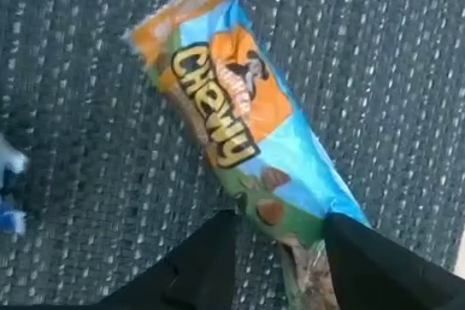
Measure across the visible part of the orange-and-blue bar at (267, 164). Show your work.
True span ≈ 3.0 cm
Edges: (223, 187), (317, 139)
Apparent span = √((317 - 223)² + (187 - 139)²) = 106 px
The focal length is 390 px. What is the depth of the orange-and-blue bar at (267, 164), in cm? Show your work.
Distance from the camera = focal length × true span / apparent span = 390 × 3.0 / 106 = 11.0 cm
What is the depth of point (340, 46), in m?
0.13
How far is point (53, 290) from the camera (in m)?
0.12
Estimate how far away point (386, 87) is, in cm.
13.1
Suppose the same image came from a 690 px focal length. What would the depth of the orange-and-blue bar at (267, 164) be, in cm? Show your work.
Distance from the camera = focal length × true span / apparent span = 690 × 3.0 / 106 = 19.5 cm
